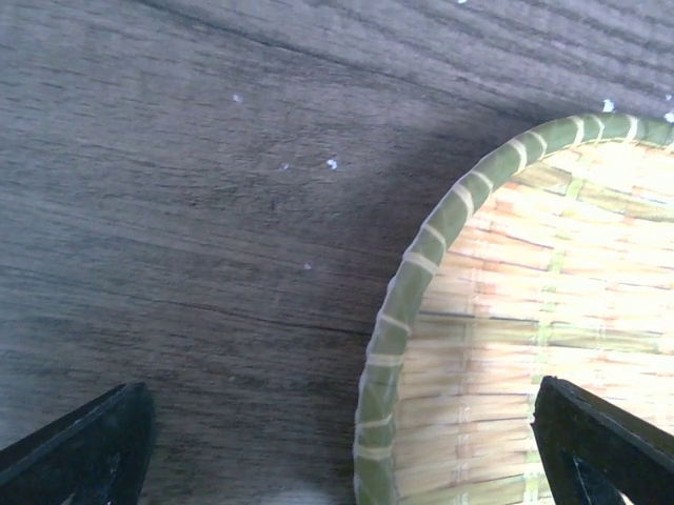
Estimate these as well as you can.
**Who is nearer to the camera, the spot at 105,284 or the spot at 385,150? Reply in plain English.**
The spot at 105,284 is nearer.

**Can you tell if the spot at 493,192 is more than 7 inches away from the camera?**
No

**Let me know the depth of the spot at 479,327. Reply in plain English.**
It's 4.4 inches away.

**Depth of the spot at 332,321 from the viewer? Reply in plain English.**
Approximately 4.5 inches.

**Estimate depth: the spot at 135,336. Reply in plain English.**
It's 3.9 inches away.

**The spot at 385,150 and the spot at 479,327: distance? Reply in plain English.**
Somewhere around 2.2 inches.

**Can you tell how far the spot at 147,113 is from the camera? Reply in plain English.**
Around 4.0 inches.

